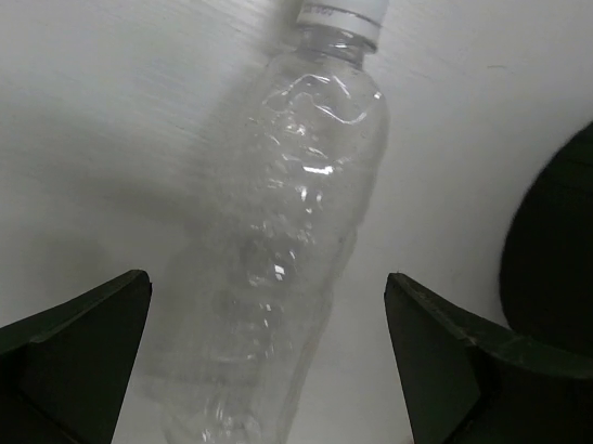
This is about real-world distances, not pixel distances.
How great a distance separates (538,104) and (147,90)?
200mm

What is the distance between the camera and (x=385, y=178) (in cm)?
22.4

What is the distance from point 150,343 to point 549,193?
23.1 centimetres

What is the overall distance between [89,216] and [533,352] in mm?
181

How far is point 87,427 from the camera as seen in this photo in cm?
10.2

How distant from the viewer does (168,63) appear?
0.18 meters

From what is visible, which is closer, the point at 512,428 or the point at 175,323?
the point at 512,428

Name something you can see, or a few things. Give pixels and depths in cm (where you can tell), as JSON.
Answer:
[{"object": "plain clear white-cap bottle", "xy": [288, 273]}, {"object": "white table", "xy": [72, 100], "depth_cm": 17.4}]

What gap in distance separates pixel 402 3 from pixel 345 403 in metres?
0.23

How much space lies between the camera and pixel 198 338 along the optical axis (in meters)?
0.23

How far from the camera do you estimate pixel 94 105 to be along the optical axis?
0.18 meters

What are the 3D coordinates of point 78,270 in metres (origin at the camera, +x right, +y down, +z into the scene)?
(-0.104, 0.023, 0.198)

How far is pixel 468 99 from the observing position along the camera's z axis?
0.727 ft

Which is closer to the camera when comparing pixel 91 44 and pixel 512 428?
pixel 512 428

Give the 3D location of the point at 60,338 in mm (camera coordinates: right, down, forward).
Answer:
(-52, 25, 90)

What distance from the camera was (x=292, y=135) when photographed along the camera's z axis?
16.9cm

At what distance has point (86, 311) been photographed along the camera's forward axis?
10.2cm

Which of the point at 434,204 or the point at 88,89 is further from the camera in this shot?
the point at 434,204
